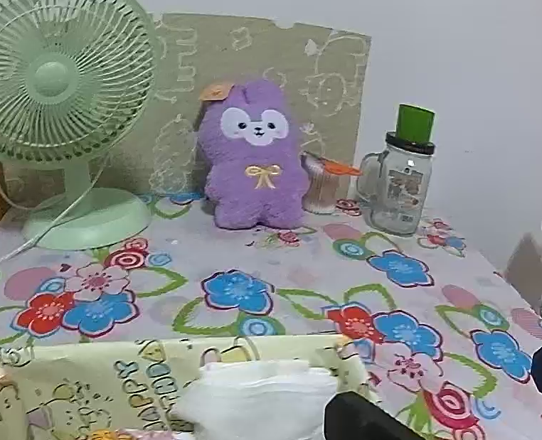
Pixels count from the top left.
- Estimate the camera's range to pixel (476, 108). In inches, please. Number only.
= 29.2
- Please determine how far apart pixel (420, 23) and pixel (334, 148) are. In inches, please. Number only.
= 10.8
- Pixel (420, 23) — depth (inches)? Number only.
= 26.0
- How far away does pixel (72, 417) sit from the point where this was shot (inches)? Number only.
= 8.0
